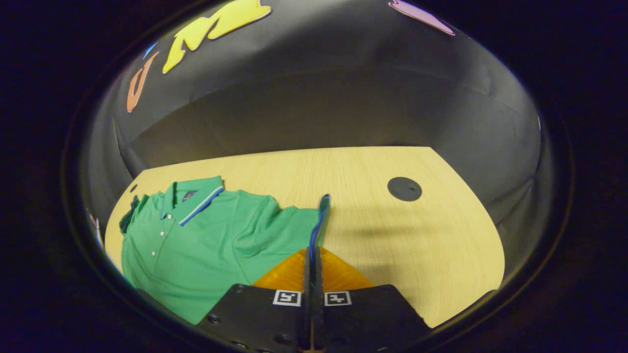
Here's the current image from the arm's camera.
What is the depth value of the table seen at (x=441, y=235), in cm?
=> 13.1 cm
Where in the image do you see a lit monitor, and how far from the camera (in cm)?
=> Not found
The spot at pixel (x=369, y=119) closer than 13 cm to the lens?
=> Nope
